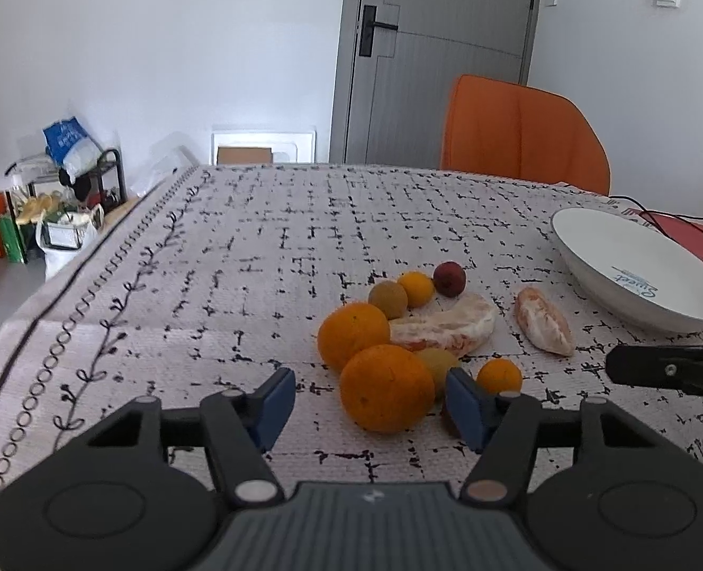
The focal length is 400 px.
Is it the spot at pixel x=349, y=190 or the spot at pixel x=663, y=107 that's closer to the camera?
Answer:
the spot at pixel x=349, y=190
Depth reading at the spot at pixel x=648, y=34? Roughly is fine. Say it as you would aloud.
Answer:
seventy-seven centimetres
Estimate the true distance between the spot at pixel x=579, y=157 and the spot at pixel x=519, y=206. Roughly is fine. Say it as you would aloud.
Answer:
fifty-three centimetres
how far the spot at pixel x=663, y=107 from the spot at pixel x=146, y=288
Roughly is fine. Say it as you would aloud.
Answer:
one hundred thirty centimetres
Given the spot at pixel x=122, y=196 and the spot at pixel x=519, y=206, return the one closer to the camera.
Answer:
the spot at pixel x=519, y=206
